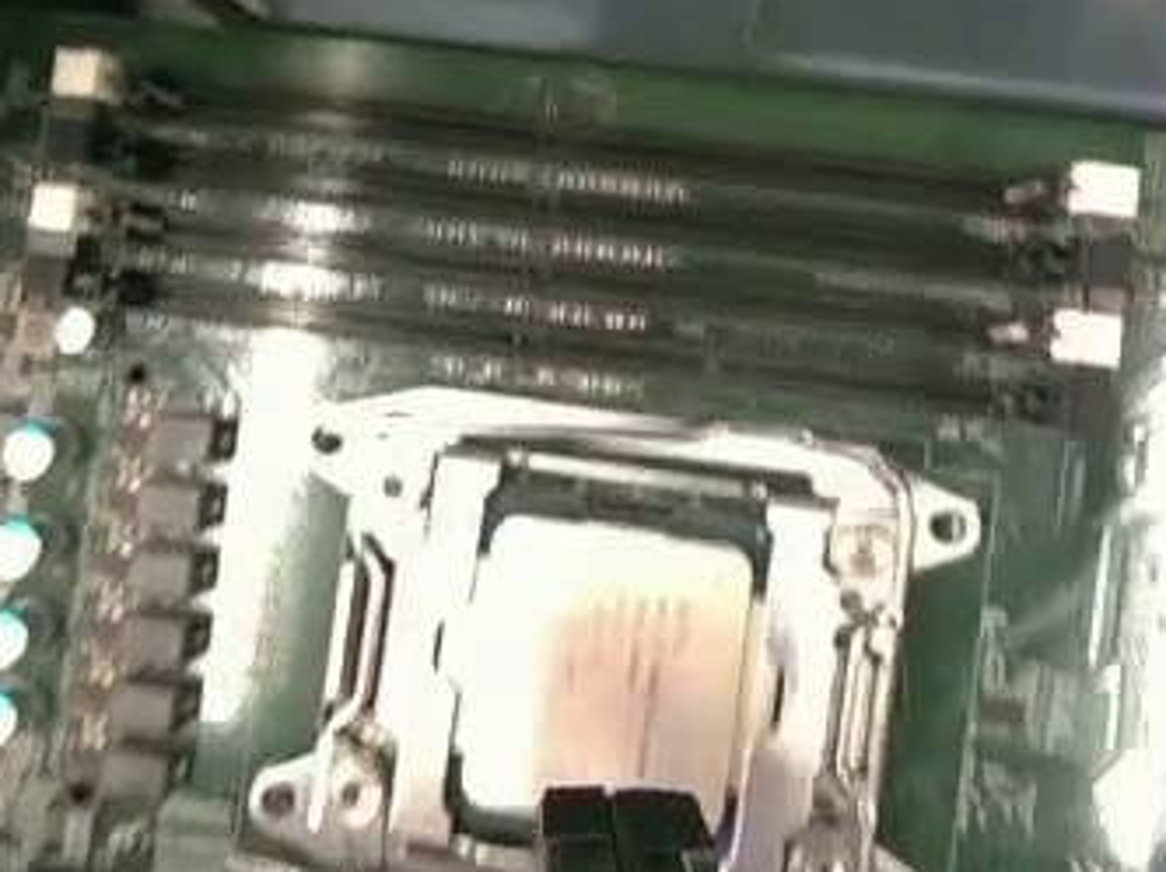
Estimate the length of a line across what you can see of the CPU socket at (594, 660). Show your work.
Real size ≈ 8.3 cm
Edge pixels: (334, 626), (886, 698)
Size in pixels = √((886 - 334)² + (698 - 626)²) = 557 px
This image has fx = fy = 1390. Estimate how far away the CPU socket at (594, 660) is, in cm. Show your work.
Depth = focal length × real size / size in pixels = 1390 × 8.3 / 557 = 20.7 cm
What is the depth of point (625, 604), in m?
0.205
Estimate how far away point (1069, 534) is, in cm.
20.7
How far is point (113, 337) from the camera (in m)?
0.222
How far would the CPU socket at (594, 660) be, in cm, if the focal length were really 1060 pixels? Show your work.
Depth = focal length × real size / size in pixels = 1060 × 8.3 / 557 = 15.8 cm
